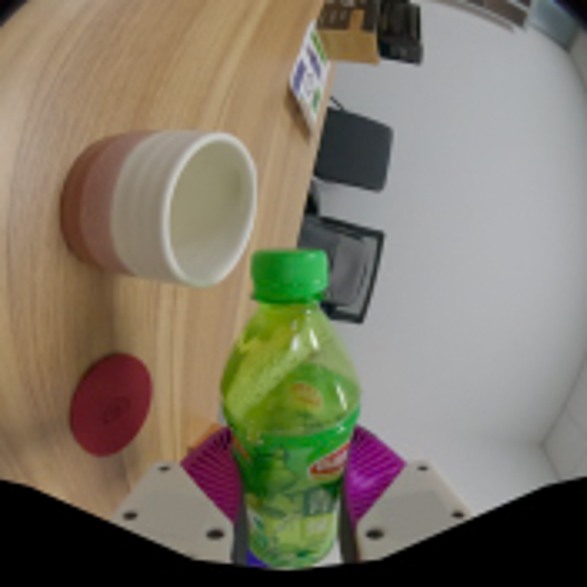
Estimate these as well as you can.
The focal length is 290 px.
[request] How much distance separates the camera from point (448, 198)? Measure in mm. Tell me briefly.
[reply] Looking through the camera, point (448, 198) is about 1291 millimeters away.
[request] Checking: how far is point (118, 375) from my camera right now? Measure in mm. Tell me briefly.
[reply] Point (118, 375) lies at roughly 176 millimeters from the camera.
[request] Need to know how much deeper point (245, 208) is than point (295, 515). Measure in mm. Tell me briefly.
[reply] The difference in camera distance, point (245, 208) minus point (295, 515), is 57 millimeters.
